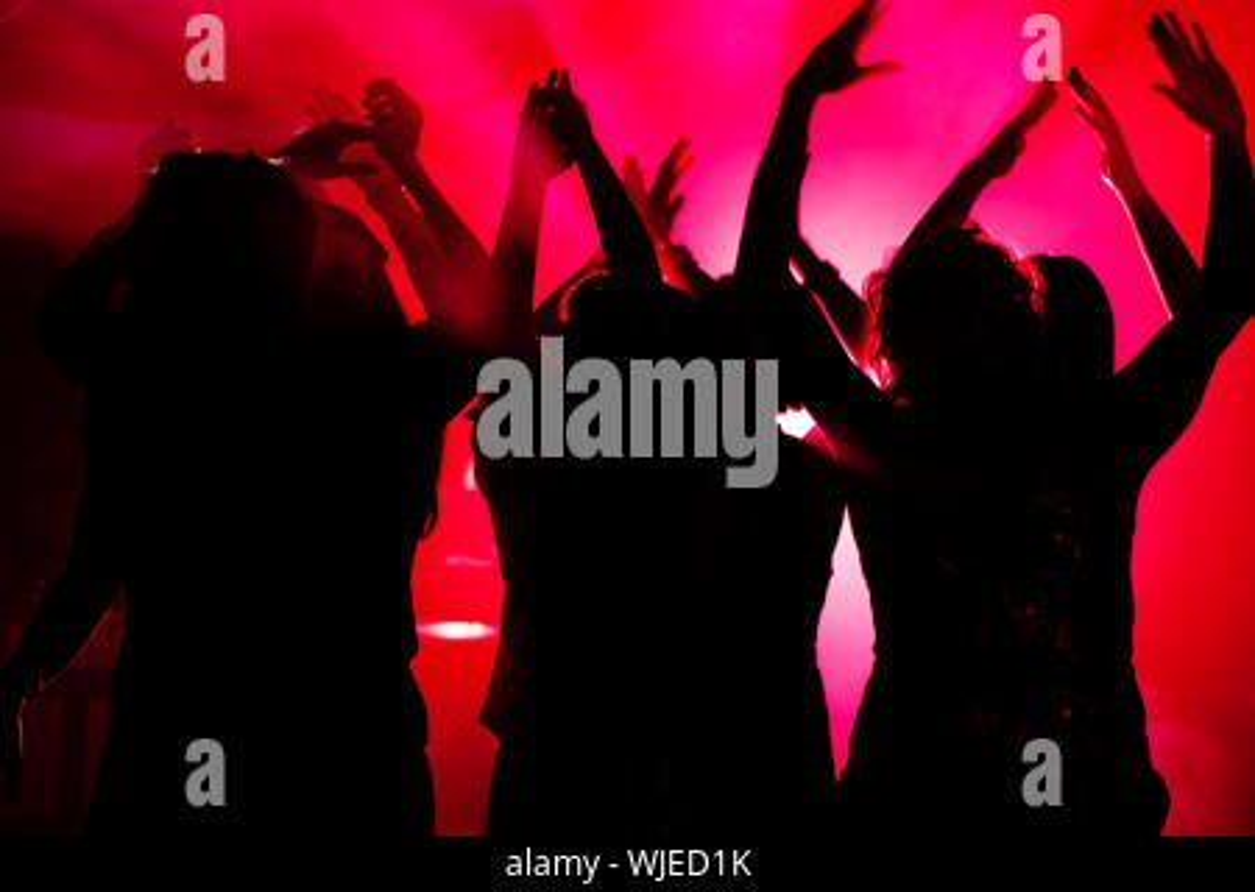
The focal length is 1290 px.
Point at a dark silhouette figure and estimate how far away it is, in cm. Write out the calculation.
Location: (584, 533)
Endpoints: (561, 76), (589, 834)
Span in the image = √((589 − 561)² + (834 − 76)²) = 759 px
Actual span ≈ 102.0 cm
Distance from the camera = focal length × actual span / span in the image = 1290 × 102.0 / 759 = 173.4 cm
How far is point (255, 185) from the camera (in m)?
1.661
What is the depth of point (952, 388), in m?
1.640
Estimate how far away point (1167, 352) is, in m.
1.642
